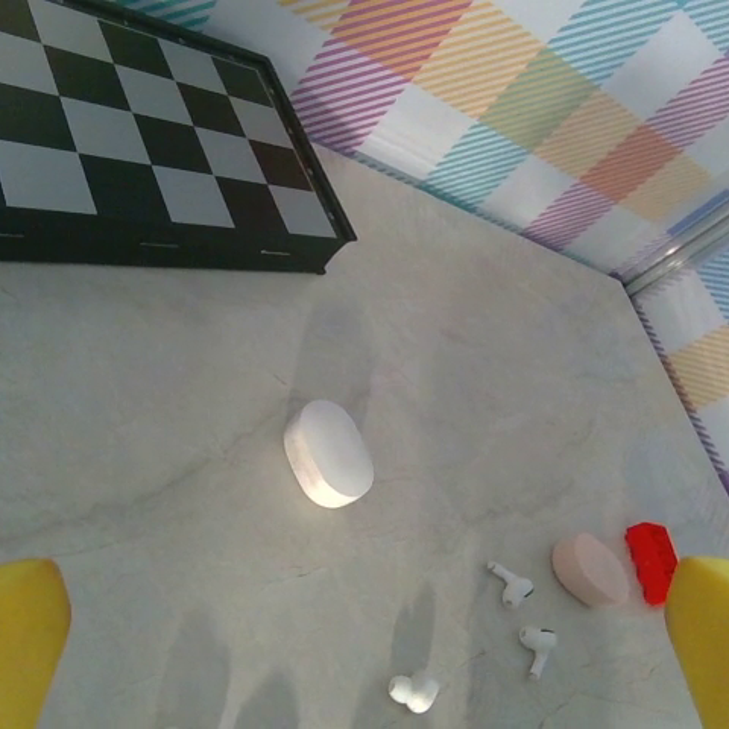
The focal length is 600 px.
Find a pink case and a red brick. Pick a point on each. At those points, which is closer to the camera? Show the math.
Pink case: at (591, 570), depth ~ 41.2 cm
Red brick: at (650, 559), depth ~ 48.0 cm
Compare the depths: 41.2 < 48.0
Closer to the camera: pink case
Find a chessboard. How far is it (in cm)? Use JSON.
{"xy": [97, 137], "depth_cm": 31.6}
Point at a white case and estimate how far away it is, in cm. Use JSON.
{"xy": [328, 453], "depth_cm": 32.2}
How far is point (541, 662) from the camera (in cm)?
36.5
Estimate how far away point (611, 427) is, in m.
0.596
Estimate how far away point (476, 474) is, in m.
0.429
